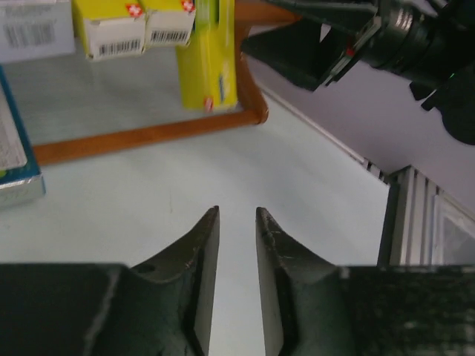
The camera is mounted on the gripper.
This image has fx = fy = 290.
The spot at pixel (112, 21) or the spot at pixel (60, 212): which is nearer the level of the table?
spot at pixel (60, 212)
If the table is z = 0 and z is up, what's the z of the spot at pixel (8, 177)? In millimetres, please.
65
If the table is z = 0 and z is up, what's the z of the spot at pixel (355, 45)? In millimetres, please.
211
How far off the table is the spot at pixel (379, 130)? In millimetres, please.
21
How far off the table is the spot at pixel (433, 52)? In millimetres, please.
230
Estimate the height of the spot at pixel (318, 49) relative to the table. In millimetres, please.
177
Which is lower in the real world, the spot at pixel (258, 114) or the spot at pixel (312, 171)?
spot at pixel (312, 171)
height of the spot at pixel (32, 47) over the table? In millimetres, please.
166
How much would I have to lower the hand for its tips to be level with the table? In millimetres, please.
196
